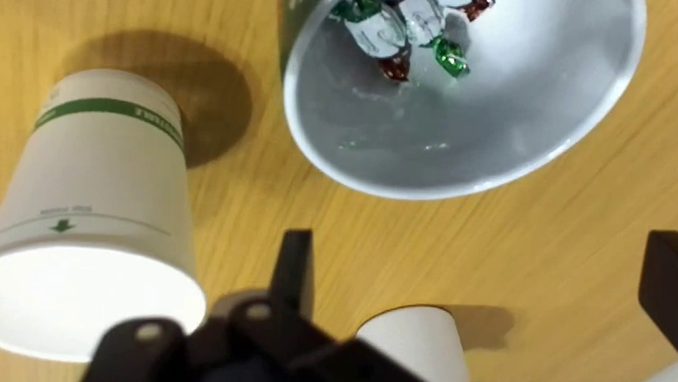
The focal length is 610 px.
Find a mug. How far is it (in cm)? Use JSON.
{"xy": [489, 98], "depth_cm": 26.4}
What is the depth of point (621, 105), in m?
0.366
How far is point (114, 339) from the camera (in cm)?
10.5
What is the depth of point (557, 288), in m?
0.545
